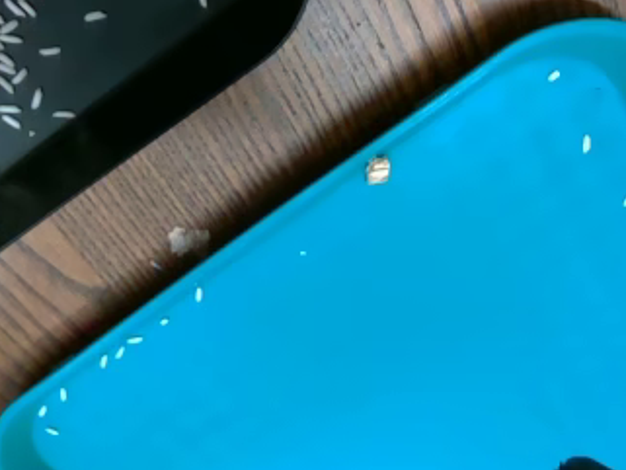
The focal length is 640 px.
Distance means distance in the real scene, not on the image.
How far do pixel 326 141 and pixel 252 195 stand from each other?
0.107 ft

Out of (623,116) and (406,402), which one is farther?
(406,402)

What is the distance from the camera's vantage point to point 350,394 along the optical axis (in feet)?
0.908

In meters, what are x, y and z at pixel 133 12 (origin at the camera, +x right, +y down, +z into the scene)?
(-0.054, -0.066, 0.187)

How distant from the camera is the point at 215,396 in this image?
10.36 inches

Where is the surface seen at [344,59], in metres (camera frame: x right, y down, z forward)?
(0.010, -0.057, 0.212)

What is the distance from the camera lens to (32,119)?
19.4 centimetres

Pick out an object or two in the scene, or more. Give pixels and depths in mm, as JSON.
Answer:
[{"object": "black tray", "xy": [112, 100], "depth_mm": 195}]

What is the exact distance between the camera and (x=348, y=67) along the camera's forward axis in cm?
21.3

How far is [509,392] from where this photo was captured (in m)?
0.295

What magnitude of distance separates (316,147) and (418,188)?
0.133 ft

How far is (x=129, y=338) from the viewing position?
0.784 ft

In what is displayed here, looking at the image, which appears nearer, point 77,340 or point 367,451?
point 77,340

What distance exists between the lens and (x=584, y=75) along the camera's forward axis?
22.6 cm

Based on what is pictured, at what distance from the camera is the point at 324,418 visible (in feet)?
0.921

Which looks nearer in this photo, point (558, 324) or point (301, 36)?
point (301, 36)

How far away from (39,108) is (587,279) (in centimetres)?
22.1

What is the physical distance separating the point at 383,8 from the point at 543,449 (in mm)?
229
